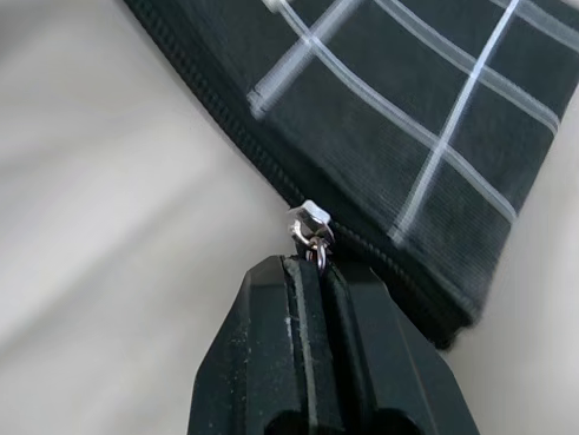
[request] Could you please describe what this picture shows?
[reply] A black gripper grasps the pull of a silver zipper slider on a dark checked fabric item, which lies on a pale surface.
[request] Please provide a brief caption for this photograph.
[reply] Gripper holding a zipper pull
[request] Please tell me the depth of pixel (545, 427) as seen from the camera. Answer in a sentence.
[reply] In camera coordinates, pixel (545, 427) has a depth of 0.101 m.
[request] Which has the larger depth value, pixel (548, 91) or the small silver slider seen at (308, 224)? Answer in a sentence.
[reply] Seen from the camera, of pixel (548, 91) and the small silver slider seen at (308, 224) the further one is pixel (548, 91).
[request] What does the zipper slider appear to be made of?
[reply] The zipper slider appears to be made of shiny metal.
